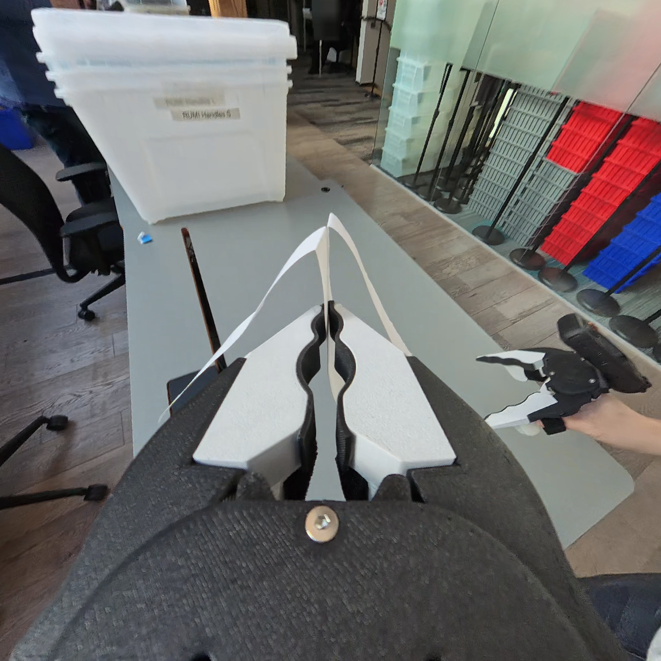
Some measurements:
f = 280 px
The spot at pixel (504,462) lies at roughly 6.4cm from the camera.
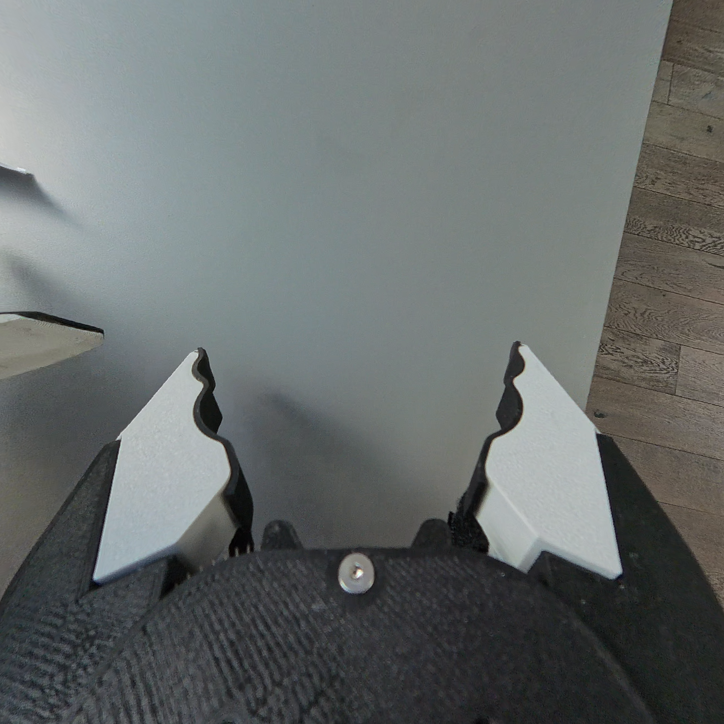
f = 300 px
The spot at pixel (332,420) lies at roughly 16.1cm from the camera.
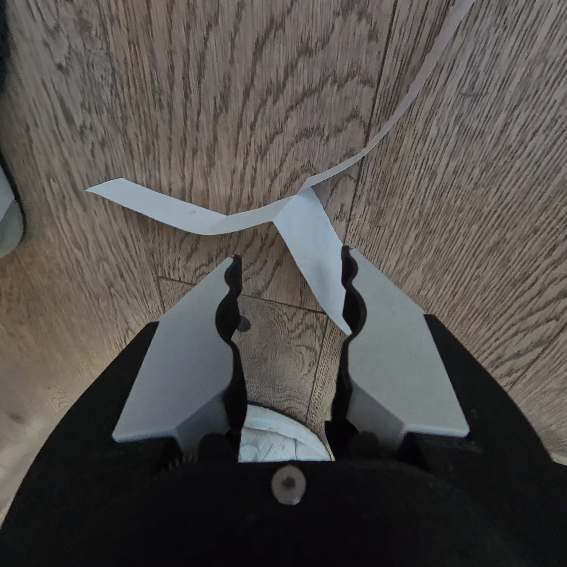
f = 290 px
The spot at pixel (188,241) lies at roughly 25.2cm from the camera.
